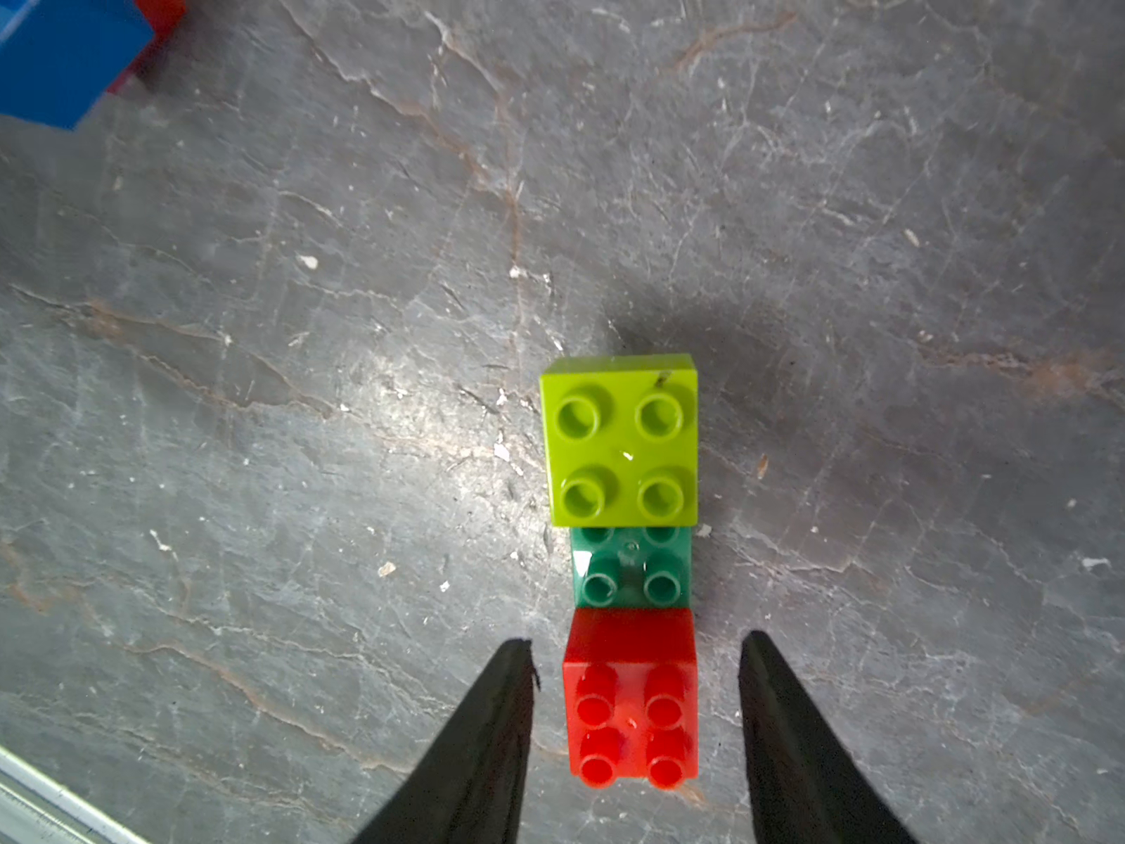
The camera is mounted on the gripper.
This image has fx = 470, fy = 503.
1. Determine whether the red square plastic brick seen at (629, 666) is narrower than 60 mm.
Yes
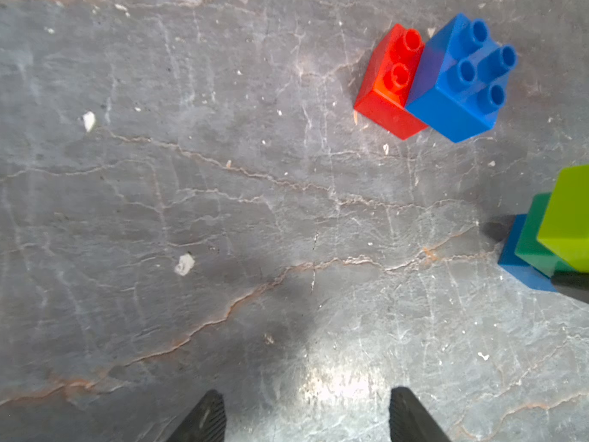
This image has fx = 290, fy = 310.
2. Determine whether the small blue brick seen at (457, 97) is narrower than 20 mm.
No
